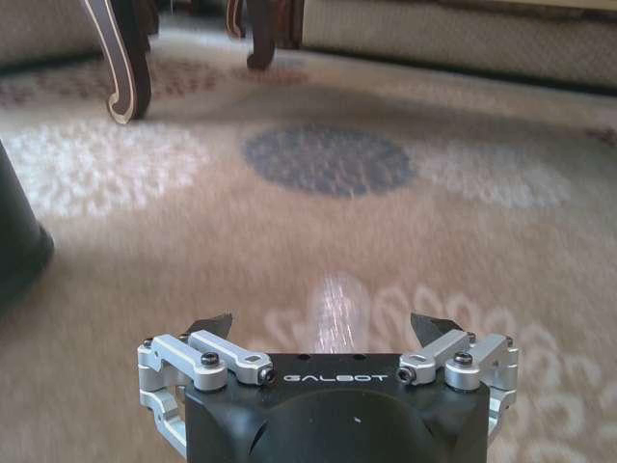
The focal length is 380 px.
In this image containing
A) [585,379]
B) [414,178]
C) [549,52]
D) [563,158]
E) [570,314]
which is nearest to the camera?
[585,379]

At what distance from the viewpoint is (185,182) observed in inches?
26.09

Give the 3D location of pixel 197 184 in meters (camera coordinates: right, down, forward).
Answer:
(-0.186, -0.086, 0.659)

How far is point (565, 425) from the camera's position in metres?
0.337

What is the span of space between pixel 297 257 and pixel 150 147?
45.9cm

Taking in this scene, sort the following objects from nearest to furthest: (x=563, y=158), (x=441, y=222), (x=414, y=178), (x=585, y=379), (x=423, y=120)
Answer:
(x=585, y=379) → (x=441, y=222) → (x=414, y=178) → (x=563, y=158) → (x=423, y=120)

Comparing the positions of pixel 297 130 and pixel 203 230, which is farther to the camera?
pixel 297 130

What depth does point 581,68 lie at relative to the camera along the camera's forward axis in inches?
57.71

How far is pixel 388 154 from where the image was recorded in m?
0.835

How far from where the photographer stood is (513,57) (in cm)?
152.1

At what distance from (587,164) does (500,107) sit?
1.504 ft

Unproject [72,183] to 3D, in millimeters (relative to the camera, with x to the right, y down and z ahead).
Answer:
(-388, -85, 630)

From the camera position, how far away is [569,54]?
1.456 meters

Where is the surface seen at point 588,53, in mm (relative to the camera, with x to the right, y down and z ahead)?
(1091, -692, 1435)

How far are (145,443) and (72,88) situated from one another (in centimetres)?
111.2

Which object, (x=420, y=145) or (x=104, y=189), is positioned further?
(x=420, y=145)

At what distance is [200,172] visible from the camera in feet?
2.293

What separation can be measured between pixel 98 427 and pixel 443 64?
5.844 feet

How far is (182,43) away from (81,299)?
5.536 feet

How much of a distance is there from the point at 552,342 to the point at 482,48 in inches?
59.18

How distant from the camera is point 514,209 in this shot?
665 millimetres

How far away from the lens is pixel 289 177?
706 mm

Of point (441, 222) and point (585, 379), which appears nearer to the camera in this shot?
point (585, 379)
